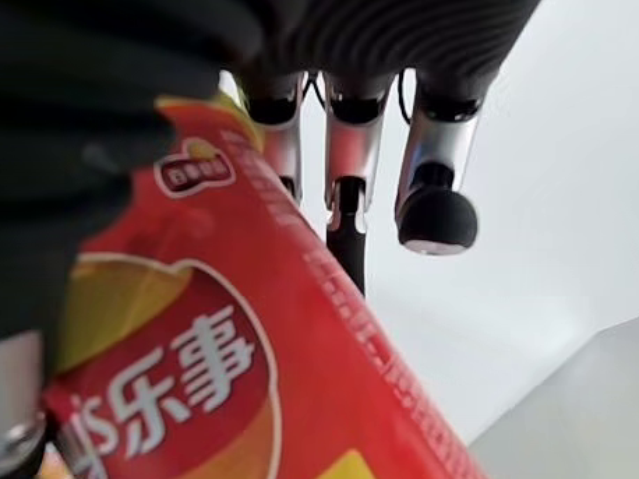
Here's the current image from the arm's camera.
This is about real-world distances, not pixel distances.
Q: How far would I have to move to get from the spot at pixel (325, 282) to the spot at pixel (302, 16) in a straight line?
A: approx. 4.3 centimetres
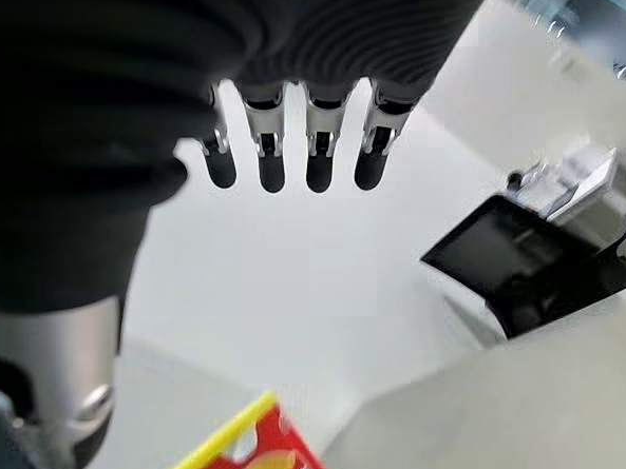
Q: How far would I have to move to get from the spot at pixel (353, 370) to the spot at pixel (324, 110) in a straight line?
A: approx. 84.9 centimetres
